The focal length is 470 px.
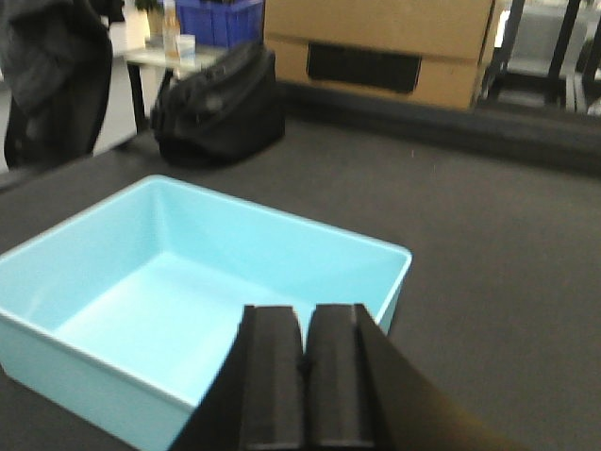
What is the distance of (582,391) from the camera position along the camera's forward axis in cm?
46.8

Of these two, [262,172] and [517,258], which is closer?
[517,258]

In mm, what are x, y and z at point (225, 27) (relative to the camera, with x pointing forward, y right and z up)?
(2013, -324, 853)

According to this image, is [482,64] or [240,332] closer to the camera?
[240,332]

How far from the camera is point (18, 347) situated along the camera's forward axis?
39.8 cm

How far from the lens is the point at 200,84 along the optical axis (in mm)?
852

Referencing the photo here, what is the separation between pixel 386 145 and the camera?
1022mm

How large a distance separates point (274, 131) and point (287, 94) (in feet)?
0.559

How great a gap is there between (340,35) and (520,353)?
81.5 centimetres

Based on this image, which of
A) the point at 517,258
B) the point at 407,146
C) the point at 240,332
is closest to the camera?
the point at 240,332

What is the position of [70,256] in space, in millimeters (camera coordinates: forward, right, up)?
(504, -243, -32)

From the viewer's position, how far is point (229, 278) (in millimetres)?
588

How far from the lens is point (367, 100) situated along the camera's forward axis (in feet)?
3.473

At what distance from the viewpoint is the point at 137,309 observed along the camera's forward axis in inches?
21.16

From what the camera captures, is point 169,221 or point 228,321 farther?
point 169,221

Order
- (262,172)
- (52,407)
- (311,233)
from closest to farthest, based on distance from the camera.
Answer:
(52,407) < (311,233) < (262,172)

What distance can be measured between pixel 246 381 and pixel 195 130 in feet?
2.645

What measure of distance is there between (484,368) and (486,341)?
42 millimetres

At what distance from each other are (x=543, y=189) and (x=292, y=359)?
88.7 cm

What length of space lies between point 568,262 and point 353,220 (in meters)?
0.303

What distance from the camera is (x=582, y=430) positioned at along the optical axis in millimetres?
430

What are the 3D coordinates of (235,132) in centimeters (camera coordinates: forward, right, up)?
(90.9, -12.6, 18.1)

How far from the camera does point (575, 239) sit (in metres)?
0.713
